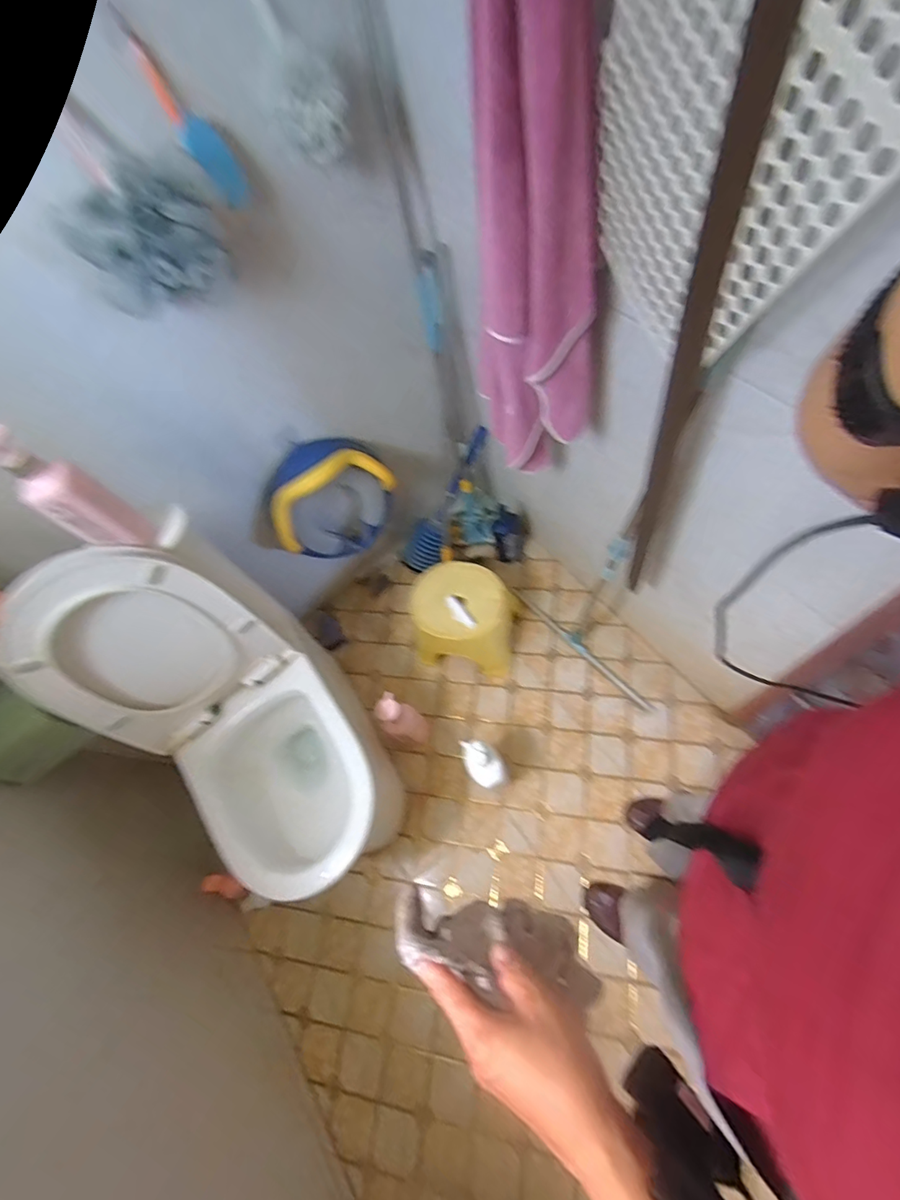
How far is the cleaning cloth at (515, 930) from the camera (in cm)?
41.9
